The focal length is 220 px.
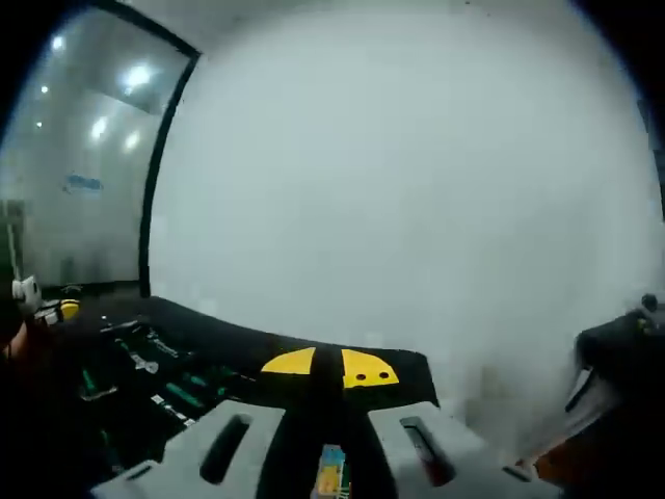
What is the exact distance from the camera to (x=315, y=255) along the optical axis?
607mm

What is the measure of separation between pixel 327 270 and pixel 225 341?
1.142 ft

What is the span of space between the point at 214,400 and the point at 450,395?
2.133ft

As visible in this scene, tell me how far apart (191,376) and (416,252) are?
0.577m

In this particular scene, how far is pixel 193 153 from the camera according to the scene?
77.1cm

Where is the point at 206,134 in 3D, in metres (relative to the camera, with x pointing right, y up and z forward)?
(-0.536, 0.497, 0.753)

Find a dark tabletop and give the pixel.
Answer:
(395, 365)

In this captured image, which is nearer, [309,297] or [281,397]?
[281,397]

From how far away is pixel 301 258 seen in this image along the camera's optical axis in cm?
61.8

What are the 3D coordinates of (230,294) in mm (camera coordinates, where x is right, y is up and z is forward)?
(-342, -157, 693)

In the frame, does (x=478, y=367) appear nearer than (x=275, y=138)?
Yes

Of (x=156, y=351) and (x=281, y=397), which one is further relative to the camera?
(x=156, y=351)

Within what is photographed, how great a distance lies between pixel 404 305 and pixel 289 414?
53.7 cm

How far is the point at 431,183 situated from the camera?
0.513 meters

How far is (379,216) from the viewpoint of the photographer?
557 mm

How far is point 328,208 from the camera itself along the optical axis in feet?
1.953

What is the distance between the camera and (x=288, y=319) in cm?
63.2

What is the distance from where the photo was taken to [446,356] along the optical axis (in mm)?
506
